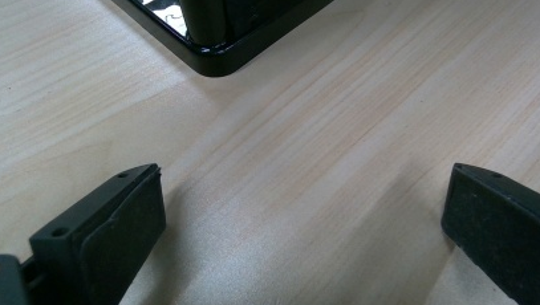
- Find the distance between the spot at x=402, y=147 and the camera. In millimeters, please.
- 110 mm.
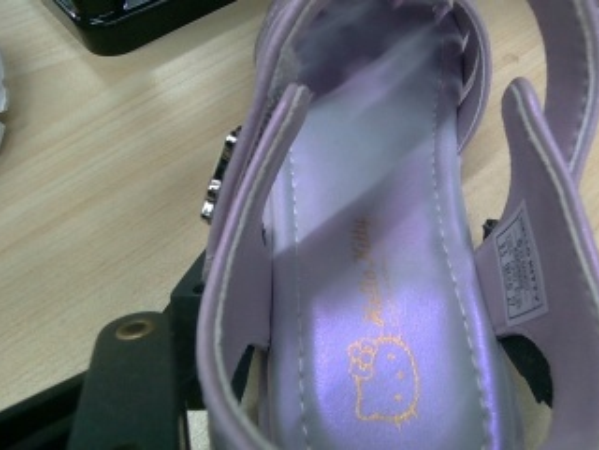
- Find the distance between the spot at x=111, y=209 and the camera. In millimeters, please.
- 129 mm.
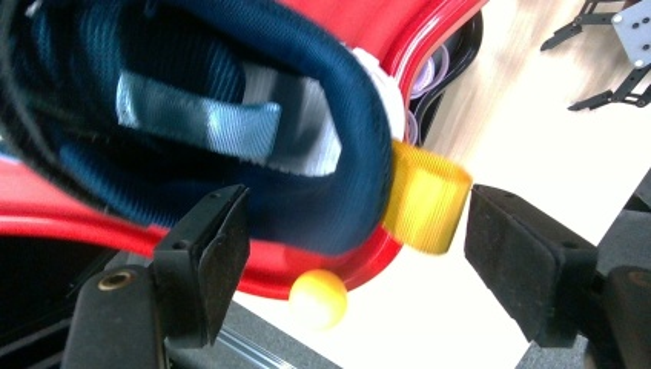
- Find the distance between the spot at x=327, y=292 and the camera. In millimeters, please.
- 164 mm.
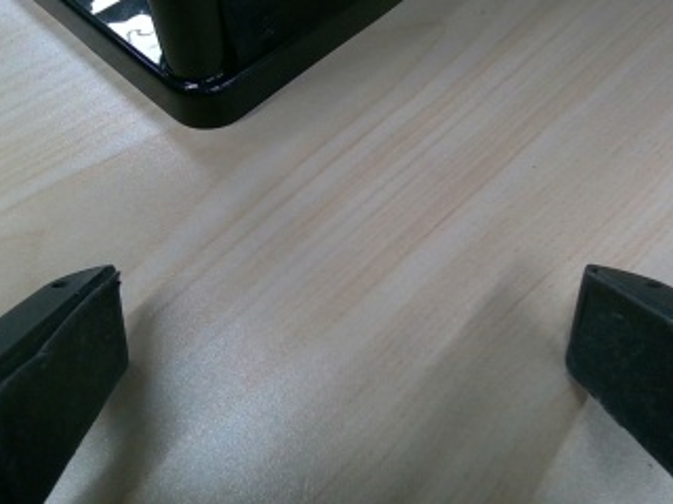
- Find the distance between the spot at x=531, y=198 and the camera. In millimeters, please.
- 120 mm.
